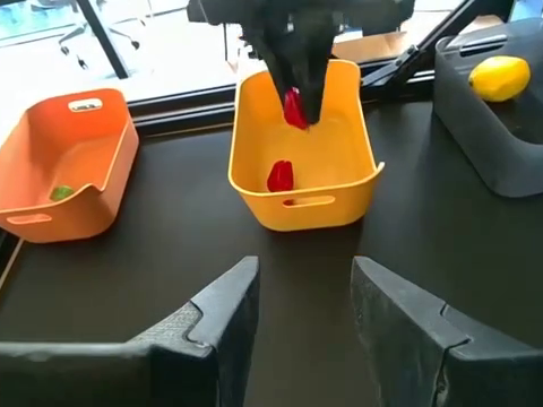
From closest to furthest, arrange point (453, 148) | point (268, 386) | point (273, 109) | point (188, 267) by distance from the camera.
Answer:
point (268, 386), point (188, 267), point (453, 148), point (273, 109)

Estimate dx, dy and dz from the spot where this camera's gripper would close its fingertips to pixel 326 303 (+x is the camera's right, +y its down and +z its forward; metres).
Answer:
(0.038, 0.070, 0.218)

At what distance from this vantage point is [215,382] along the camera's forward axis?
6.0cm

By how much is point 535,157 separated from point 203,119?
15.45 inches

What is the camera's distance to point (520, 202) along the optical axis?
35.7cm

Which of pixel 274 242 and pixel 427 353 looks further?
pixel 274 242

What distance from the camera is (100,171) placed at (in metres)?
0.498

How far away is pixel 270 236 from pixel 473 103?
0.241 m

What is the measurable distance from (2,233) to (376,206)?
1.431ft

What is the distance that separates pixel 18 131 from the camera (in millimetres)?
467

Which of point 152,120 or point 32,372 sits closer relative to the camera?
point 32,372

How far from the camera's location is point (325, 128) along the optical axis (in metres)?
0.466

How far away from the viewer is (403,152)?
427 millimetres

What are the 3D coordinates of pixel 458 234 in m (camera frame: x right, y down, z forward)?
(0.180, 0.030, 0.347)

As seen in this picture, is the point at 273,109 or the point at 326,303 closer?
the point at 326,303

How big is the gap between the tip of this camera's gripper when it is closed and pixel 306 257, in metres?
0.255

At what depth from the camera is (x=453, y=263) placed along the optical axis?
0.329 meters

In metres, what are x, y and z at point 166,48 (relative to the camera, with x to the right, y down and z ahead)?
(-0.665, -0.988, 2.334)

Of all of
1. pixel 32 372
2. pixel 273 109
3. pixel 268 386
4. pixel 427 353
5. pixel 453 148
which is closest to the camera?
pixel 32 372

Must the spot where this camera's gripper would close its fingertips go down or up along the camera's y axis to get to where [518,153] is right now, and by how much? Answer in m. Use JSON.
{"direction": "up", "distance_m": 0.064}

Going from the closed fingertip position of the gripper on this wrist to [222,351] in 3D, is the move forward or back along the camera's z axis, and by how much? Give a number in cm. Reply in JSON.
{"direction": "back", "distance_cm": 4.6}

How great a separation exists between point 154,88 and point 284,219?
0.366 meters

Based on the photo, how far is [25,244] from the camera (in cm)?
44.0

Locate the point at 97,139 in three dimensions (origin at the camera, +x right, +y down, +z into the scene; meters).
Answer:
(-0.251, -0.092, 0.531)

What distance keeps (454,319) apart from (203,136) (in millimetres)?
474

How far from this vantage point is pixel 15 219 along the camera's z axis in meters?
0.379

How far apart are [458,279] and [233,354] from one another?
0.999ft
